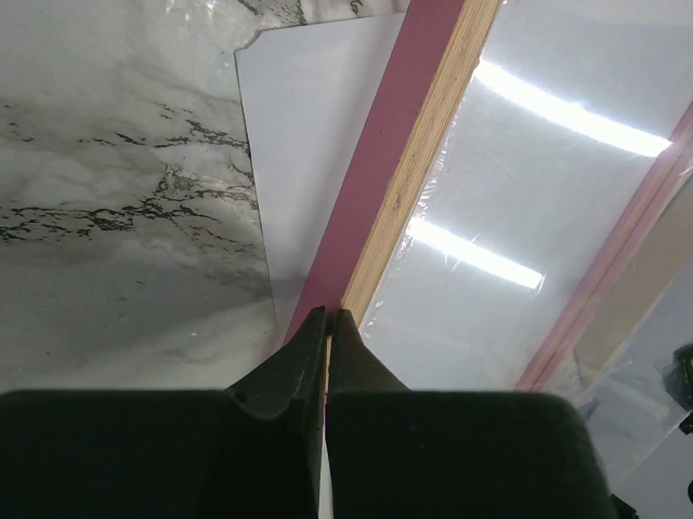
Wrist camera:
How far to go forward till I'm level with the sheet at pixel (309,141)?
around 3.2 centimeters
